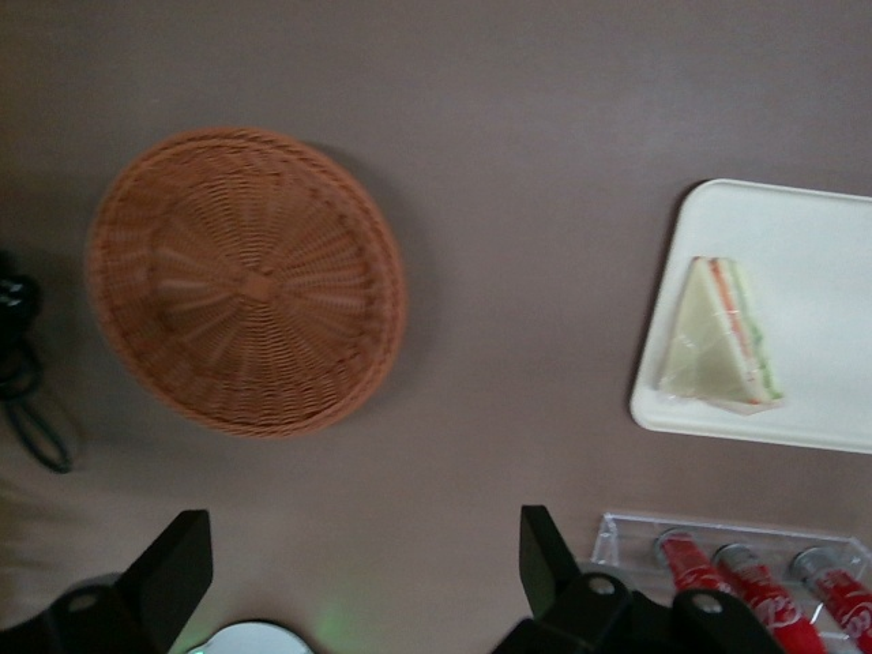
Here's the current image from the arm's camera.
Q1. If the end effector travels 20 centimetres straight along where it's pointed, does it stop short of the basket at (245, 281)?
A1. Yes

Q2. Work out how much the end effector should move sideways and vertically to point at the basket.
A2. Left by 17.8 centimetres and up by 4.4 centimetres

